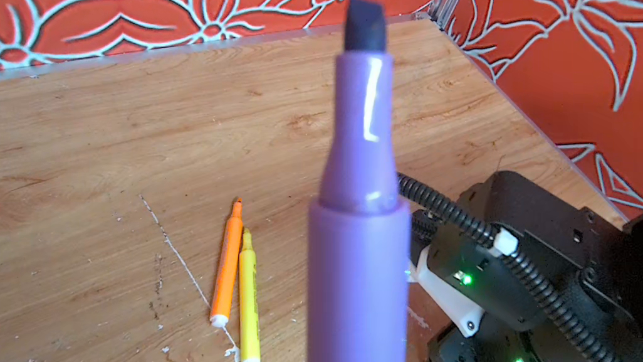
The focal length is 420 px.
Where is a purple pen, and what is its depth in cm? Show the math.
Position in the image: (359, 267)
Opposite edges: (307, 277), (407, 280)
Span in pixels = sqrt((407 - 307)**2 + (280 - 277)**2) = 100 px
Actual span ~ 1.4 cm
Distance = focal length * actual span / span in pixels = 420 * 1.4 / 100 = 5.9 cm
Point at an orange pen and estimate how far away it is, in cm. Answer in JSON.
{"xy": [229, 260], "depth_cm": 38.8}
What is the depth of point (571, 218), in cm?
21.9
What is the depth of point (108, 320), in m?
0.343
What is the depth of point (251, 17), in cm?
61.9
